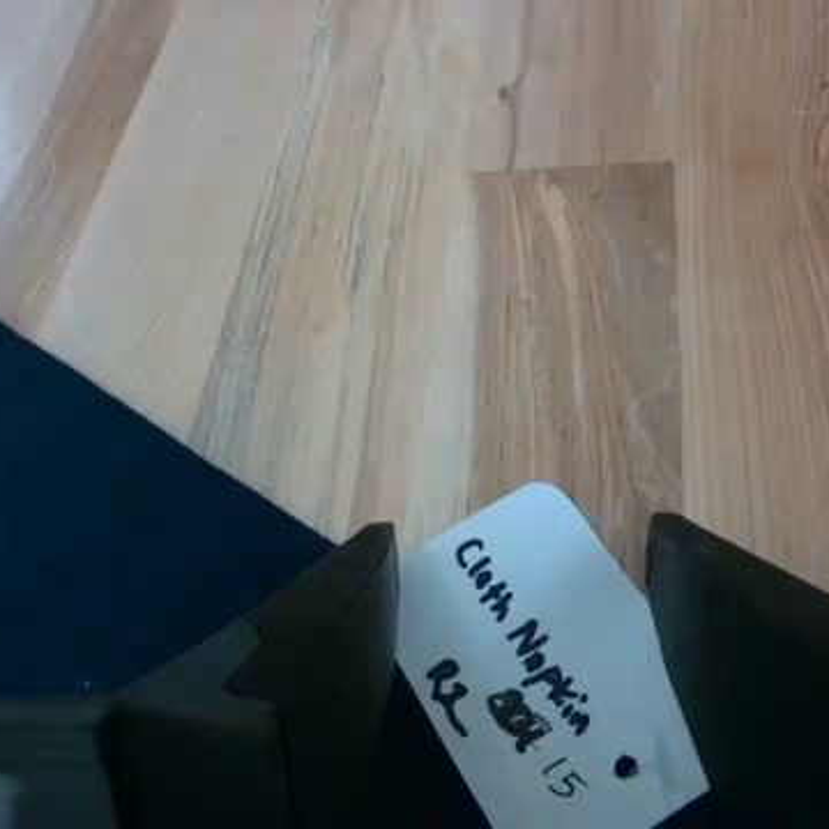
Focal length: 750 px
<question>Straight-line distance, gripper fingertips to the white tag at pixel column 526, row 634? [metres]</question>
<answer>approx 0.012 metres</answer>
